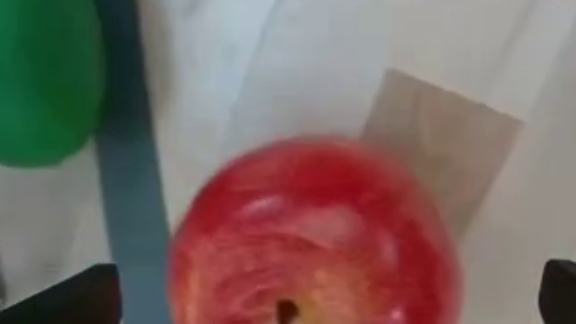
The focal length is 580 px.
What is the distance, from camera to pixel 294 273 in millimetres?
136

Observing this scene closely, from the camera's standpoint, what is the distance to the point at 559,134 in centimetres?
18.3

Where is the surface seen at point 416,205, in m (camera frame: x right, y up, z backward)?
(0.033, -0.011, -0.146)

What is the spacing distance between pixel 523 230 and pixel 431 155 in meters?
0.039

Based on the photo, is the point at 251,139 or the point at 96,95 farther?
the point at 251,139

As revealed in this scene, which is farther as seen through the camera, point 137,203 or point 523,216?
point 137,203

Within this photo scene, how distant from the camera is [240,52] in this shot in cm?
19.8

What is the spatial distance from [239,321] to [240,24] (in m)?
0.102

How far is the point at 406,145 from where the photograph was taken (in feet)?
0.630

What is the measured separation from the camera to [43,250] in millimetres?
225

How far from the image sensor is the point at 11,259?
229 mm

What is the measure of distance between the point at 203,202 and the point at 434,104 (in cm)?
8.6

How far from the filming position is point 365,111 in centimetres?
19.3

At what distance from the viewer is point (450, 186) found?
0.629ft

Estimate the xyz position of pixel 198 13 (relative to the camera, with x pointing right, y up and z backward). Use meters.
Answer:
(-0.031, 0.050, -0.198)

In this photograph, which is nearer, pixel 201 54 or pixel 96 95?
pixel 96 95
